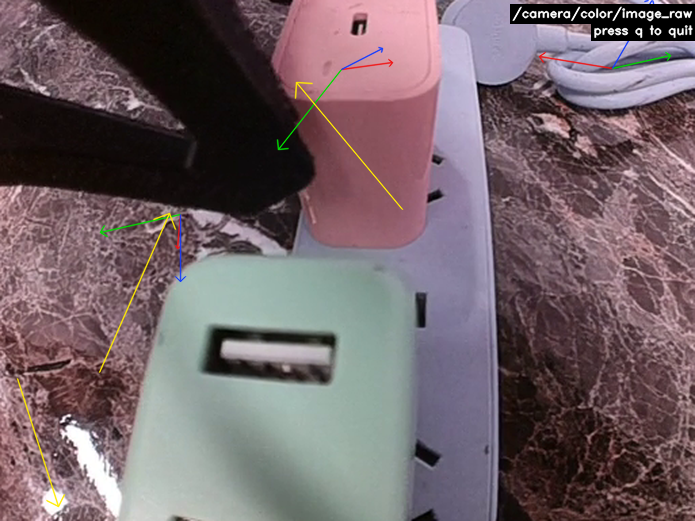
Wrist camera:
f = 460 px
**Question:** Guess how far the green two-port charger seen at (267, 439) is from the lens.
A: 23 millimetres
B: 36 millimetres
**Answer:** B: 36 millimetres

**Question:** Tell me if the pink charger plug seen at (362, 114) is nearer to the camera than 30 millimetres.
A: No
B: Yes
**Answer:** A: No

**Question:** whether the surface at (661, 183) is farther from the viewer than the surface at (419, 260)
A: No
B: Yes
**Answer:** B: Yes

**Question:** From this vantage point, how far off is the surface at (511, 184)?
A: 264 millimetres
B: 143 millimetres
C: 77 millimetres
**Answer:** B: 143 millimetres

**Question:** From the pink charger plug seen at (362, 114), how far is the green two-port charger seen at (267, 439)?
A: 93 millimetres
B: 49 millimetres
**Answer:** B: 49 millimetres

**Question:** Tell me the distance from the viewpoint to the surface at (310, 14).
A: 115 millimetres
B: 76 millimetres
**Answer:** B: 76 millimetres

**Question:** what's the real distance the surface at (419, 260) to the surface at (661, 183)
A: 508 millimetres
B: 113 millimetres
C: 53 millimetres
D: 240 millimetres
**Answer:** B: 113 millimetres

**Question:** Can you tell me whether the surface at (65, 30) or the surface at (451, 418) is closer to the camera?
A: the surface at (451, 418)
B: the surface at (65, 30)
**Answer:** A: the surface at (451, 418)

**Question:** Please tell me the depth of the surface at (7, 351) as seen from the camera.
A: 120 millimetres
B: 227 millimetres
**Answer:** A: 120 millimetres

